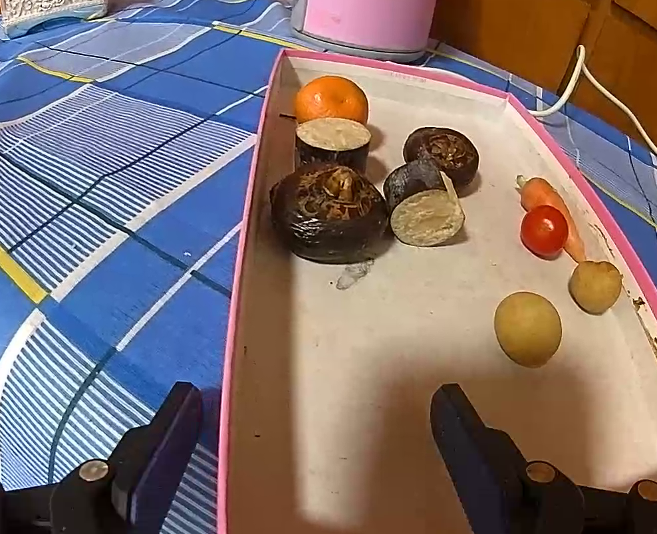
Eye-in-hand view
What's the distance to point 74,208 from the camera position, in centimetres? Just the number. 16.7
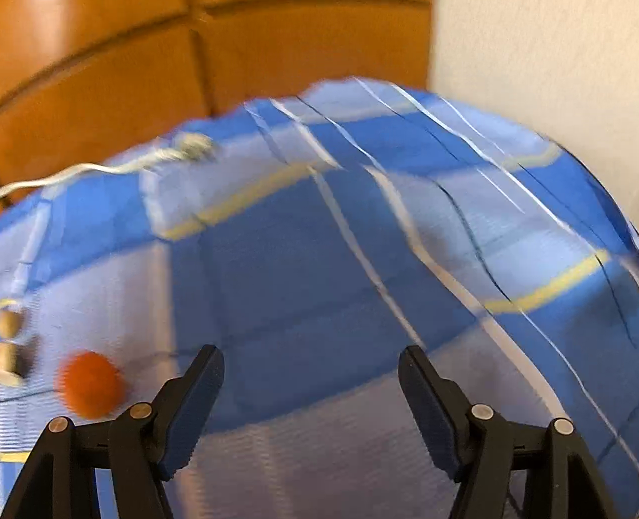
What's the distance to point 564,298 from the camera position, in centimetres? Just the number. 16.1
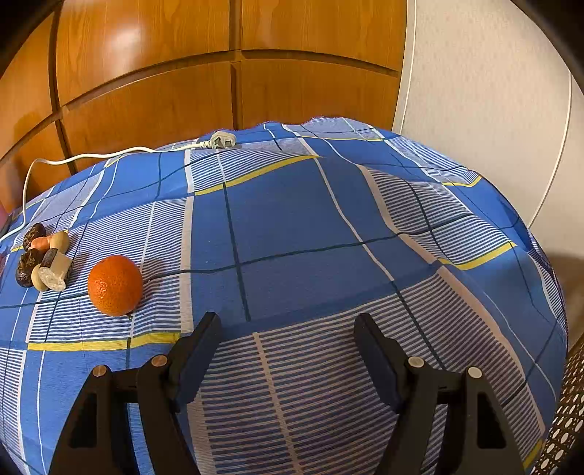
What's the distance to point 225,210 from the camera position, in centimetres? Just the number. 19.3
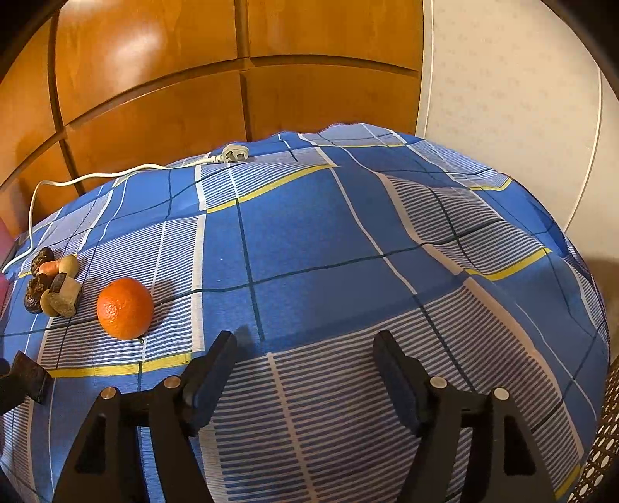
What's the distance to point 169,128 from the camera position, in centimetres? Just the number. 32.0
